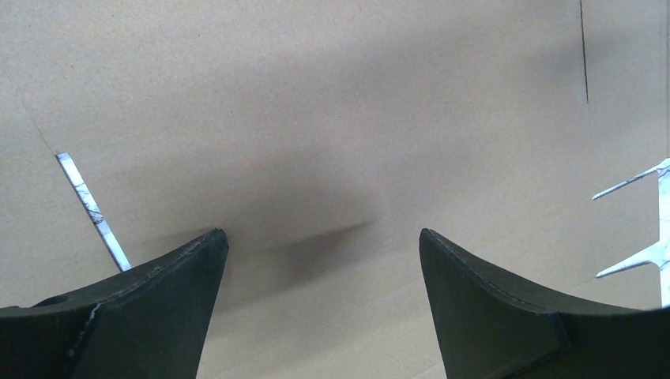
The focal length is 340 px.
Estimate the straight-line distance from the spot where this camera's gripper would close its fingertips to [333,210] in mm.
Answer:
21

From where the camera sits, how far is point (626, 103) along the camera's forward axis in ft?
0.690

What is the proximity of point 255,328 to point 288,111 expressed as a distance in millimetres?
105

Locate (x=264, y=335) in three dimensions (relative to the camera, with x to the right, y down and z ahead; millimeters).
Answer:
(-37, 71, 170)

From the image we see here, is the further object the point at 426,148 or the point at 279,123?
the point at 426,148

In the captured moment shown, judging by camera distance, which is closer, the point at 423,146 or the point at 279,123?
the point at 279,123

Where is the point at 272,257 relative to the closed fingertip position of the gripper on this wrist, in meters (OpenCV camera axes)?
(-0.024, 0.012, 0.013)

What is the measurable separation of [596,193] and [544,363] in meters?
0.206

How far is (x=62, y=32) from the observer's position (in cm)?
12.1

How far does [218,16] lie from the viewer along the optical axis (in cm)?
13.5

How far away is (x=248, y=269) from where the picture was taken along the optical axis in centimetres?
16.0

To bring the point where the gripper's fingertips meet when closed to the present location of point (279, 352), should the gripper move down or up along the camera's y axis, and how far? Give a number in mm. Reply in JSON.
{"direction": "down", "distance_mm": 63}

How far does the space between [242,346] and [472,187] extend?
0.480 feet

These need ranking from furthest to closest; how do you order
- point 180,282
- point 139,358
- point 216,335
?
point 216,335
point 180,282
point 139,358

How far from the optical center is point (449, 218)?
0.188 meters

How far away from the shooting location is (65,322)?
0.199 ft

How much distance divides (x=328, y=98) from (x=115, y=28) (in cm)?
8.5

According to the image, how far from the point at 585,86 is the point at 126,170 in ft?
0.800

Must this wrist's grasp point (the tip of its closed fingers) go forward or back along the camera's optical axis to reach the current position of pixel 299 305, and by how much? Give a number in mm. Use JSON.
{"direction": "forward", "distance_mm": 23}

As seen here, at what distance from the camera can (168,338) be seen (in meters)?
0.098

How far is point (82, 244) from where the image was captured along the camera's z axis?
0.137 meters

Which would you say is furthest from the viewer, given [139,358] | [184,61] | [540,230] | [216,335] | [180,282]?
[540,230]

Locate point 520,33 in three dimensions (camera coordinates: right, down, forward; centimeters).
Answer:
(9.5, -8.4, 17.7)

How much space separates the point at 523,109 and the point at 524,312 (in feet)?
0.505

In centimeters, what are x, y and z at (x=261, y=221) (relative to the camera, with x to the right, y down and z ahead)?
(-3.5, 1.3, 15.7)

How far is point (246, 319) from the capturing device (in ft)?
0.542
